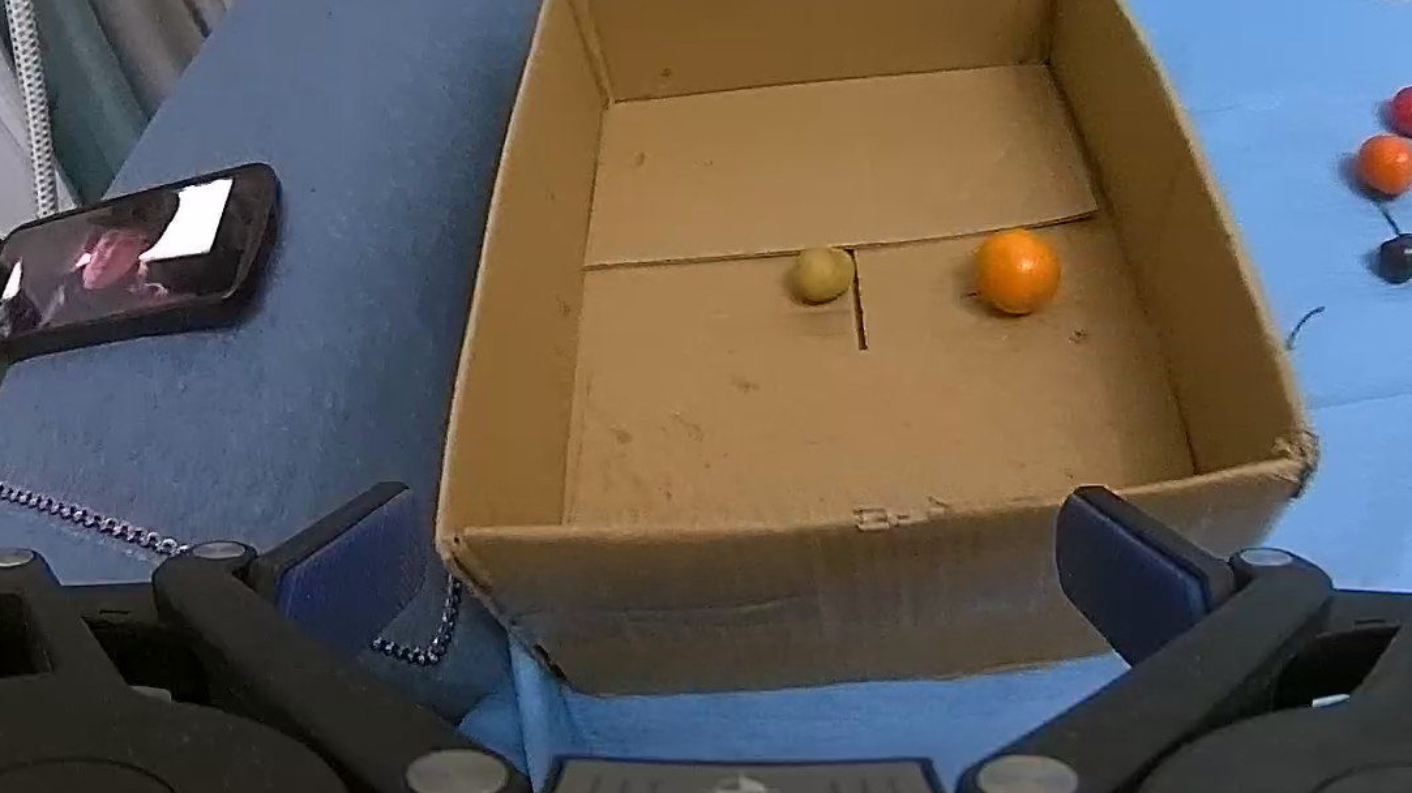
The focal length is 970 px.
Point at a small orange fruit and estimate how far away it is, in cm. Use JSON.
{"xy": [1018, 268], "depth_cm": 42.7}
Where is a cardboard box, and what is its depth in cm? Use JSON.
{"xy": [698, 480], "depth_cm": 40.8}
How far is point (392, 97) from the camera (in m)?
0.449
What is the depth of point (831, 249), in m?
0.469
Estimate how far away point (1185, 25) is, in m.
0.599
